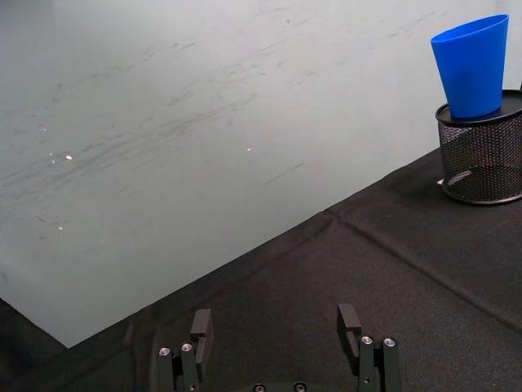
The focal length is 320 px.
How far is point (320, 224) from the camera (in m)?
0.423
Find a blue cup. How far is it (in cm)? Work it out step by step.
Position in the image: (474, 65)
Edges: (467, 22), (492, 114)
Size in pixels = sqrt((492 - 467)**2 + (114 - 22)**2) = 95 px
True size ~ 9.6 cm
Distance from the camera = focal length * true size / size in pixels = 320 * 9.6 / 95 = 32.3 cm
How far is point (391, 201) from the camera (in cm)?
41.0
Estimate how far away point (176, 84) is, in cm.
61.5
